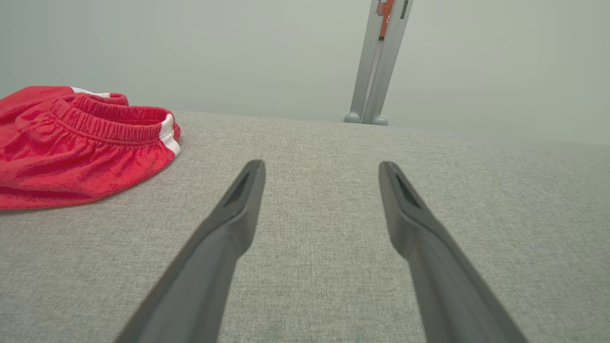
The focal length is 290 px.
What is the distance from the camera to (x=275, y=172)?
0.268 metres

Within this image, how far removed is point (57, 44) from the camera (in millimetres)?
573

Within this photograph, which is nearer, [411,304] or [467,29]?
[411,304]

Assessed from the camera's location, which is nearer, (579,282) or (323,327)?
(323,327)

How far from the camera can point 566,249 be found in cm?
22.3

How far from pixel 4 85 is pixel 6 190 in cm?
66.2

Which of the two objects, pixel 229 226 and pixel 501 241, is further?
pixel 501 241

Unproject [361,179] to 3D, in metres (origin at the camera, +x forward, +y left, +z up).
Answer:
(0.270, -0.054, -0.008)

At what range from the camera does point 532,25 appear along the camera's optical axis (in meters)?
0.563

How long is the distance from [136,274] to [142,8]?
0.569 m

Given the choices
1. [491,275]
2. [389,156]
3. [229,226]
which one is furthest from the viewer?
[389,156]

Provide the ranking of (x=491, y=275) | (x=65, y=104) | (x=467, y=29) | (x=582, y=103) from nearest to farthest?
(x=491, y=275) → (x=65, y=104) → (x=467, y=29) → (x=582, y=103)

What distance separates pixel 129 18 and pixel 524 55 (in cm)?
85.6

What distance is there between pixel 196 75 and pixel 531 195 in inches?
24.95

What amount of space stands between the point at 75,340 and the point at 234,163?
0.549ft

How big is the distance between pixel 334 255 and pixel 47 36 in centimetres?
74.5

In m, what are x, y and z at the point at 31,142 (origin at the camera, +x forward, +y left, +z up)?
(0.219, 0.216, 0.023)

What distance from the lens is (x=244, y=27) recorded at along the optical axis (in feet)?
1.854

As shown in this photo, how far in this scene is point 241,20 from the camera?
55.7cm

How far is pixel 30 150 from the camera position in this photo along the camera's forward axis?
22.0 cm

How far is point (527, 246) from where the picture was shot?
0.727 ft

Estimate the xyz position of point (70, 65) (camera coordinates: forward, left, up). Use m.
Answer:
(0.600, 0.513, 0.232)

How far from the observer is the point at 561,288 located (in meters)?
0.195
